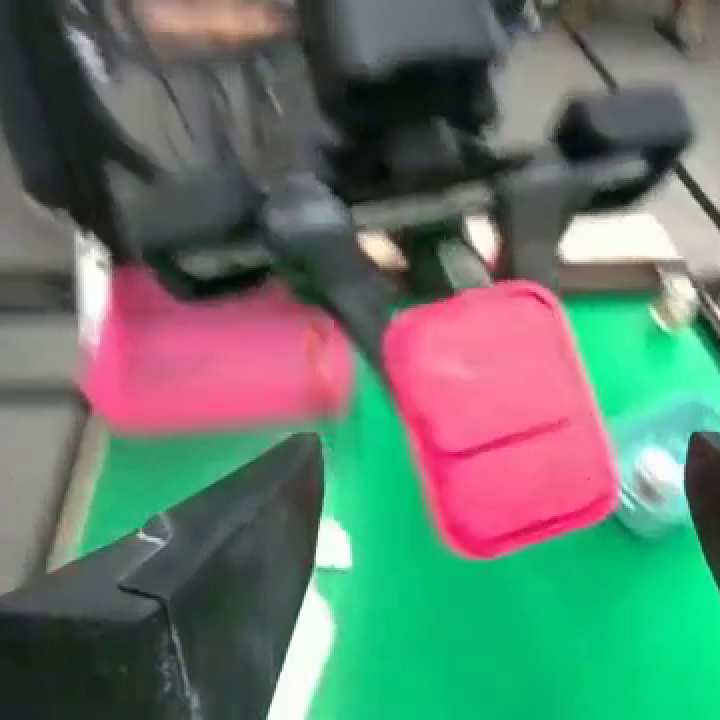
The tin width?
A) 6.7 centimetres B) 4.8 centimetres
B)

How far away from the viewer does the tin sit?
A) 31.4 centimetres B) 113.0 centimetres C) 59.6 centimetres D) 16.5 centimetres
D)

